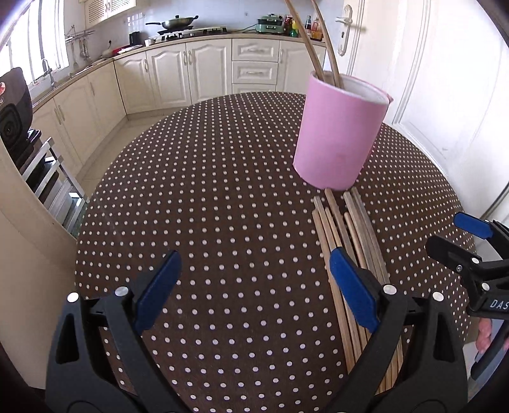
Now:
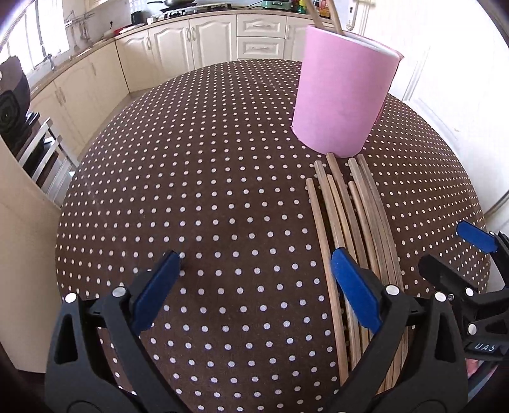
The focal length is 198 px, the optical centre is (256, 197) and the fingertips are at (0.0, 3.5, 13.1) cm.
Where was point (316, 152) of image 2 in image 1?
[315, 188]
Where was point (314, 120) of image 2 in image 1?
[315, 160]
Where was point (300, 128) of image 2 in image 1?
[301, 167]
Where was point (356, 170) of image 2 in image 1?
[350, 202]
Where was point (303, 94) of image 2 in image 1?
[305, 137]
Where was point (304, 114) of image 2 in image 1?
[306, 155]
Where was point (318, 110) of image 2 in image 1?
[318, 152]
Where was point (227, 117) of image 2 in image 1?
[236, 155]
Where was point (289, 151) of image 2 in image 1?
[293, 188]
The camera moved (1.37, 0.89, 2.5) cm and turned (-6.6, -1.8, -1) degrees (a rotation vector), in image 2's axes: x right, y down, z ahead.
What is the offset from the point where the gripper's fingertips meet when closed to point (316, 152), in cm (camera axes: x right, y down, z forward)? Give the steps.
In image 1: (315, 188)
Lens distortion: too large to triangulate
Depth by eye ≈ 16.3 cm
Right of the camera ≈ 5.2 cm
Down from the camera ≈ -3.9 cm
From the fingertips = (right, down, depth) - fingertips = (5.2, -3.9, 16.3) - (0.0, 3.5, 13.1) = (5.2, -7.4, 3.2) cm
Would the fingertips close on that exact spot? no
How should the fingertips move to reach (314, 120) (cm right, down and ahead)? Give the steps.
In image 1: (315, 160)
Lens distortion: too large to triangulate
Depth by eye ≈ 14.5 cm
Right of the camera ≈ 4.7 cm
Down from the camera ≈ -6.2 cm
From the fingertips = (right, down, depth) - fingertips = (4.7, -6.2, 14.5) - (0.0, 3.5, 13.1) = (4.7, -9.7, 1.4) cm
Would the fingertips close on that exact spot? no
